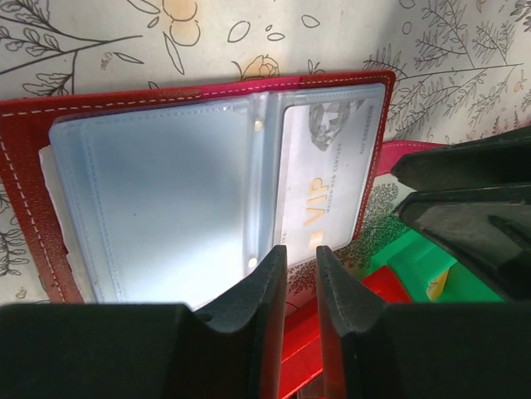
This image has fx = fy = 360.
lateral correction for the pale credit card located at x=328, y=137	right
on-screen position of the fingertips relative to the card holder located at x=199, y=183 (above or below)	below
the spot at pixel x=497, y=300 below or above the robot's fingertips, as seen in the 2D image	below
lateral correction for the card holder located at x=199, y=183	left
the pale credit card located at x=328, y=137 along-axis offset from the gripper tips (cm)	4
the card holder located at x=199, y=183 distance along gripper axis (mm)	9
